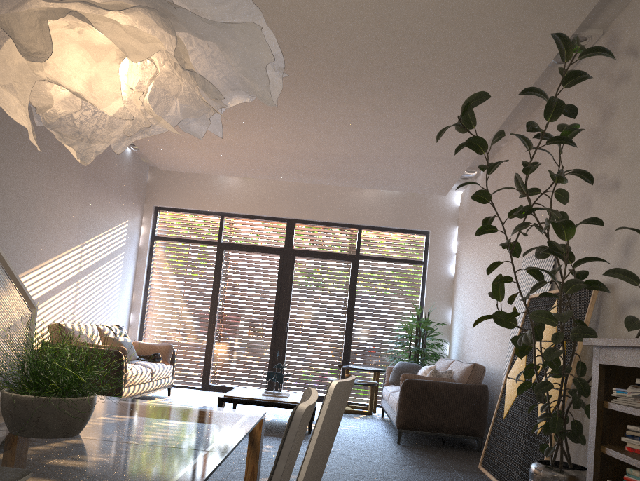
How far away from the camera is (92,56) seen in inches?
63.5

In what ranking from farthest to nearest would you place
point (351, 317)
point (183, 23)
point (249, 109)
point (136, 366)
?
point (351, 317) > point (136, 366) > point (249, 109) > point (183, 23)

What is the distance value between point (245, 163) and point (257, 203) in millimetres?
1216

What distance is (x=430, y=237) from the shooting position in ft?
33.0

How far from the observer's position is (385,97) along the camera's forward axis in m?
6.17

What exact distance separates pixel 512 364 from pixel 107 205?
581 centimetres

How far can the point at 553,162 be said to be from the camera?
5.67m

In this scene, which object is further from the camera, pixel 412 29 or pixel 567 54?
pixel 412 29

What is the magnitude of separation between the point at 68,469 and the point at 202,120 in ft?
3.93

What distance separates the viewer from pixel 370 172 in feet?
29.2

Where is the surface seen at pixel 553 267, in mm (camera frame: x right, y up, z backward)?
(1996, -231, -5278)

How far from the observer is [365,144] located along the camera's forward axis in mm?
7664

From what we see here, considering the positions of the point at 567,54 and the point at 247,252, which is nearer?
the point at 567,54

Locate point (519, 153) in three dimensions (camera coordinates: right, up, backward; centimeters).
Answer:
(219, 95, -687)

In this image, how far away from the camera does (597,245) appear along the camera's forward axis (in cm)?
447

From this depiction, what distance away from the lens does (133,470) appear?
1312 millimetres

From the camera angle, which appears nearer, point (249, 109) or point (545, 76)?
point (545, 76)

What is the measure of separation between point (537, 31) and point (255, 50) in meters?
3.68

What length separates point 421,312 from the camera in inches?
358

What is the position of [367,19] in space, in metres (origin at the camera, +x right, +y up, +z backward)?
(0.36, 1.65, -4.74)

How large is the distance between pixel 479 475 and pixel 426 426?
126cm

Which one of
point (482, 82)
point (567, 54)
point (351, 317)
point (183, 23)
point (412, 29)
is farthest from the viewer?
point (351, 317)

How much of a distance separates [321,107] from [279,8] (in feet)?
6.40
